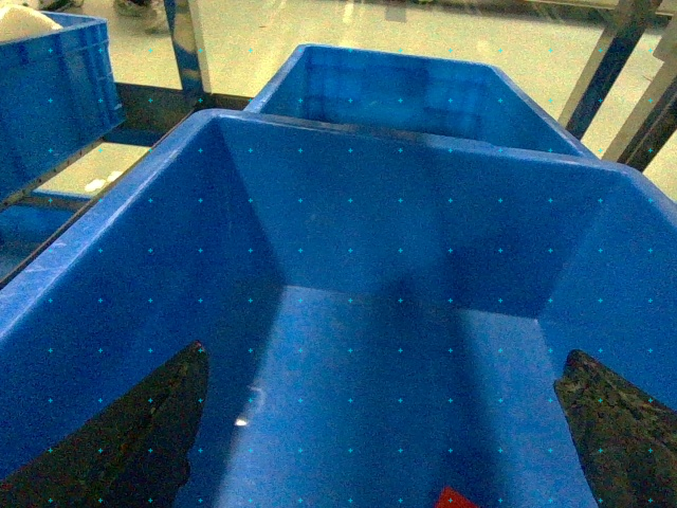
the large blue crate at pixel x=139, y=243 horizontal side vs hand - Left.
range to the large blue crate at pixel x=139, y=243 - 23.8 centimetres.
